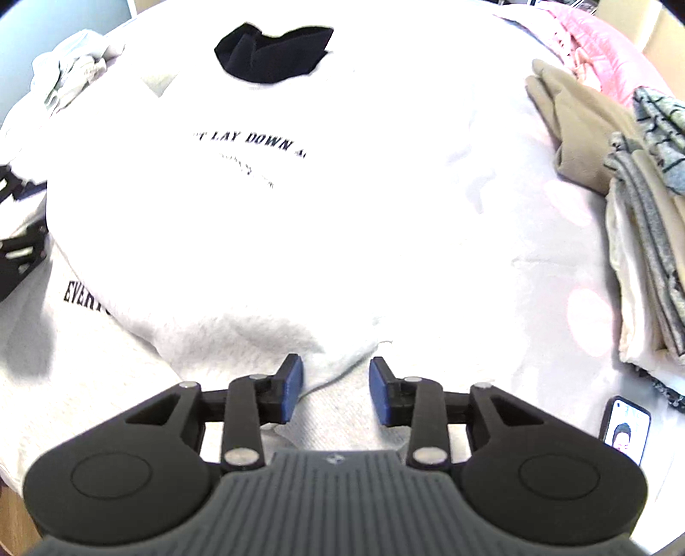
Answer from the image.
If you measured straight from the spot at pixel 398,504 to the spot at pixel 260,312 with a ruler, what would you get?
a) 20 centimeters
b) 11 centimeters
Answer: b) 11 centimeters
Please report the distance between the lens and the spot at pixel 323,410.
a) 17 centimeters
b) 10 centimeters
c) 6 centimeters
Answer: a) 17 centimeters
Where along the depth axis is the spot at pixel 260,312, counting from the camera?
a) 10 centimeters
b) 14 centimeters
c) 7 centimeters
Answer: b) 14 centimeters
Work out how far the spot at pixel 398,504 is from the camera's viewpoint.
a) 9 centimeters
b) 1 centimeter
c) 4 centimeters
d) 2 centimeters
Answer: c) 4 centimeters
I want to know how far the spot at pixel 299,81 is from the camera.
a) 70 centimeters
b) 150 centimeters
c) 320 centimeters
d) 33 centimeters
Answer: d) 33 centimeters
